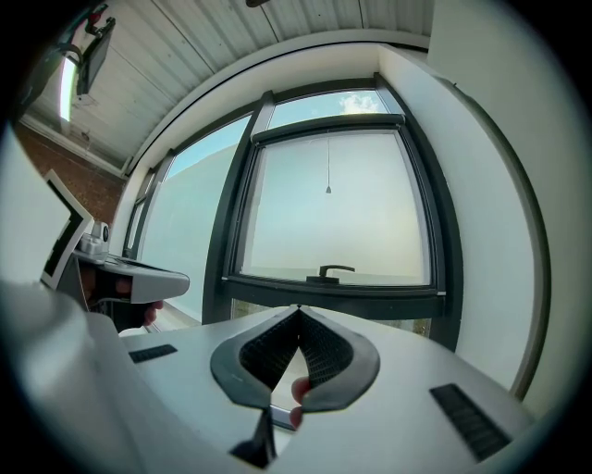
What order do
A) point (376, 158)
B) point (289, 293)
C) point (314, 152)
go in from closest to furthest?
point (289, 293), point (376, 158), point (314, 152)

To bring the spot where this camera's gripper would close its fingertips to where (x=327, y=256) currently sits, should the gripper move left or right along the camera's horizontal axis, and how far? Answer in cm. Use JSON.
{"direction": "right", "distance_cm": 11.6}

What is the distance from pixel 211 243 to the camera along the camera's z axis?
0.57 m

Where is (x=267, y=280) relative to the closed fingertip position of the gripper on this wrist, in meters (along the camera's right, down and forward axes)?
(-0.113, 0.108, 0.407)

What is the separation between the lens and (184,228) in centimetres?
83.9

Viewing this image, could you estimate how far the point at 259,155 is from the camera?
2.401 ft

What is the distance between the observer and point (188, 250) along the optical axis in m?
0.77

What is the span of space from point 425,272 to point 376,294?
0.694 ft

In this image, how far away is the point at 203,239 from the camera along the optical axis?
0.73m

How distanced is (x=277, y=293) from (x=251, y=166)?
25.32 inches

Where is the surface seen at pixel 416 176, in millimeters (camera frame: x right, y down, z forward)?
(469, -246, 436)

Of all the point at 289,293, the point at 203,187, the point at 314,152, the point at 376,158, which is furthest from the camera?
the point at 203,187

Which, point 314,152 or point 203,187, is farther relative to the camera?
point 203,187

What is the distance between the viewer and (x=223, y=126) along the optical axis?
1.11 m

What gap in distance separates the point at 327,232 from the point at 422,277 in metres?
0.40

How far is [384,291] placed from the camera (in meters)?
0.38

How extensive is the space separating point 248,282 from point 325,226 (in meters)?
0.38

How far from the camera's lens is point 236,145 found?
34.01 inches

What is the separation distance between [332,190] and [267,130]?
0.52 m

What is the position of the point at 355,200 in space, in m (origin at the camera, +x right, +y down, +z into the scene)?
(0.233, -0.155, 0.547)

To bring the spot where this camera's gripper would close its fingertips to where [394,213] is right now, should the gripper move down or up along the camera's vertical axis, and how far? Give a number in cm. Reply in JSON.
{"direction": "up", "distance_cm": 15.0}

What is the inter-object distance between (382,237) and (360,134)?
0.57 m

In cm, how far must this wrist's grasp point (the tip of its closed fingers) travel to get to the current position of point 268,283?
41.7

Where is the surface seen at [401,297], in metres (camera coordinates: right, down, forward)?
(0.320, 0.187, 0.360)

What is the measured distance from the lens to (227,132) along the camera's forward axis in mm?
1033

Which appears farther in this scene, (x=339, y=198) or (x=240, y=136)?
(x=240, y=136)
